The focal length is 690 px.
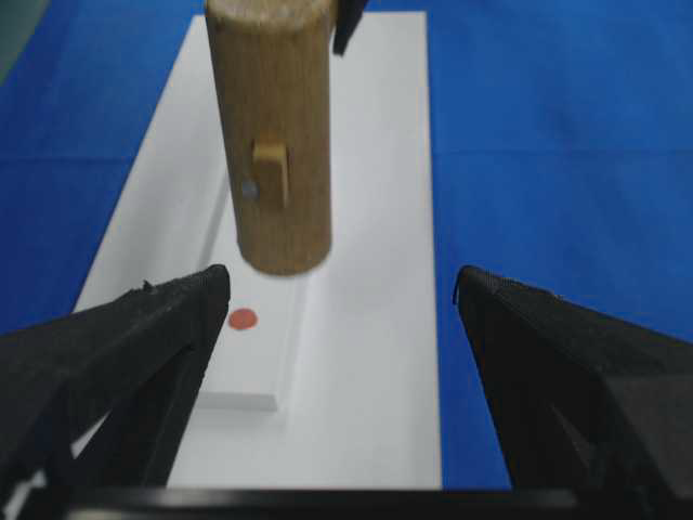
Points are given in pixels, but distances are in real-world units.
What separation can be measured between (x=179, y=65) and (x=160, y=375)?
0.54 m

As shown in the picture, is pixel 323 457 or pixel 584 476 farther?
pixel 323 457

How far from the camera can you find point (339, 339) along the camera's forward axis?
418 millimetres

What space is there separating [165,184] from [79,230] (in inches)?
2.77

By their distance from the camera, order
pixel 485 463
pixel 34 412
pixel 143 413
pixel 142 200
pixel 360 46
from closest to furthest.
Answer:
pixel 34 412
pixel 143 413
pixel 485 463
pixel 142 200
pixel 360 46

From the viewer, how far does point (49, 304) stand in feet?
1.48

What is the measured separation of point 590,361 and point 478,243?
37.6 centimetres

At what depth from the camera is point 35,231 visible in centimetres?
49.8

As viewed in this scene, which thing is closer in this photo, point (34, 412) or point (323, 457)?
point (34, 412)

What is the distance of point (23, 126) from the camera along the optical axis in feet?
1.92

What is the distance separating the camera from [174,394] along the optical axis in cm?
13.6

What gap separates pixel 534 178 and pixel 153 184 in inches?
11.21

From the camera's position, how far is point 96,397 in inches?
3.93

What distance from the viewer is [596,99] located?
1.864 feet

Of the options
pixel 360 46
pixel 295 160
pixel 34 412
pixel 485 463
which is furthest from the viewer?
pixel 360 46

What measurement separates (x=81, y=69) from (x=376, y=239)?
350 millimetres

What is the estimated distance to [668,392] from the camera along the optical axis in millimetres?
89

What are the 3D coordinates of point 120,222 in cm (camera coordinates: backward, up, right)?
(-49.6, 2.4, -15.4)

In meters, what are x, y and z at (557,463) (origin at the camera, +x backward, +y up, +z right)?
(-0.124, -0.037, 0.040)

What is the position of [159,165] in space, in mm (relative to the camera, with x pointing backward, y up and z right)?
(-536, 71, -137)

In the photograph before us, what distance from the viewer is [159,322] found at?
0.403 ft

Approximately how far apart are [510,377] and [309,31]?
127 mm
